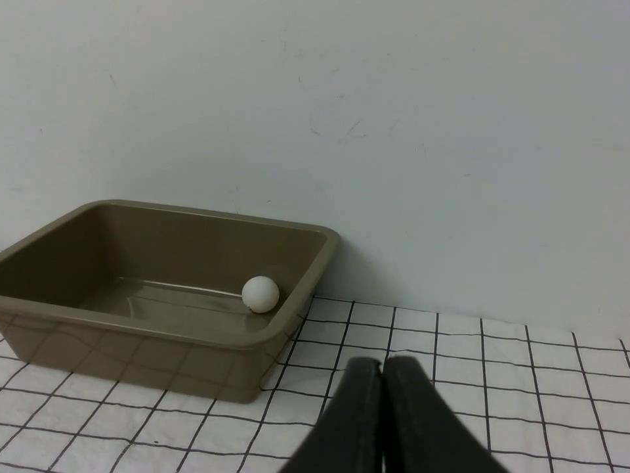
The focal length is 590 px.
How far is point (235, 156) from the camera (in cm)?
64.9
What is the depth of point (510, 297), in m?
0.654
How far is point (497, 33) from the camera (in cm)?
53.4
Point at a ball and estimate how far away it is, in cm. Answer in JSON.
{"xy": [261, 293], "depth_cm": 64.5}
